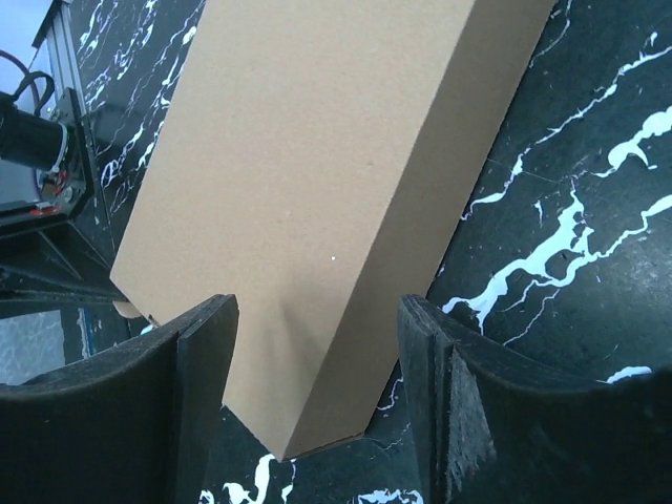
What's the distance from my viewpoint to the box @ (315, 168)? [centimetres] Reply in plain English.
Close to 17.2 centimetres.
What's the 3D distance the spot at (278, 242) to the box @ (315, 168)? [centimetres] Reply in plain English.
Around 3.5 centimetres.
Measure the spot at (469, 126) to the spot at (225, 431), straight line. [centimetres] Reply in plain English.
They're about 23.5 centimetres apart.
What's the z-distance of the spot at (421, 320) from the camera? [centimetres] Reply in plain English.
11.3 centimetres from the camera.
